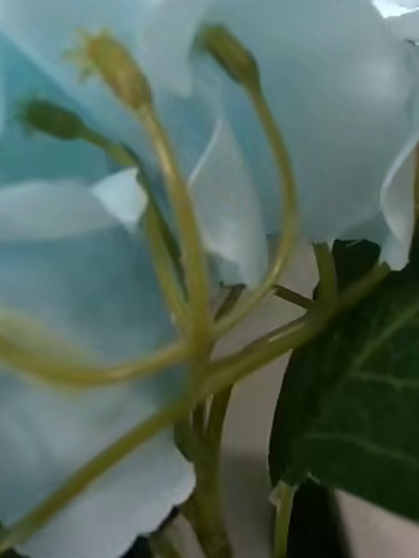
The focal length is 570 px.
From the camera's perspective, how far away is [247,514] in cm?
11.0

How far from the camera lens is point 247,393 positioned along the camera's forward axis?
0.366ft

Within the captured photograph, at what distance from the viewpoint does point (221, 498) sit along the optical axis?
11.1 cm

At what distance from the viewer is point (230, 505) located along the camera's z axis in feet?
0.363
